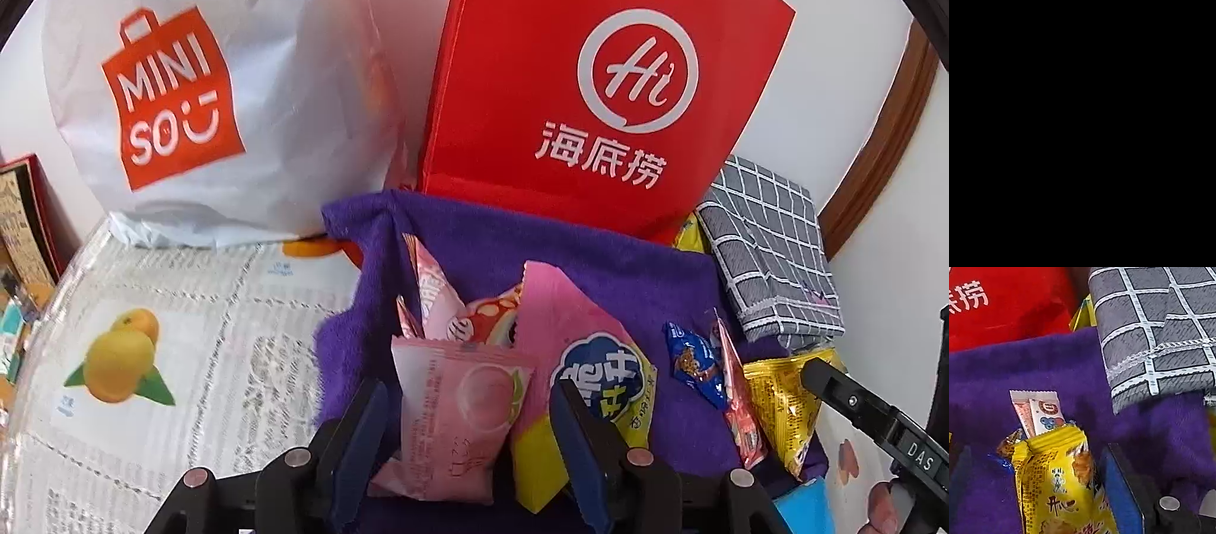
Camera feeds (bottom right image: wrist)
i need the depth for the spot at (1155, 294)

Estimated at 20.8 cm.

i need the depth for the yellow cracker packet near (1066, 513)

Estimated at 11.2 cm.

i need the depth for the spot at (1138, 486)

Estimated at 9.0 cm.

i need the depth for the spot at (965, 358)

Estimated at 26.6 cm.

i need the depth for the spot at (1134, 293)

Estimated at 21.1 cm.

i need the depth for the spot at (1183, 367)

Estimated at 16.7 cm.

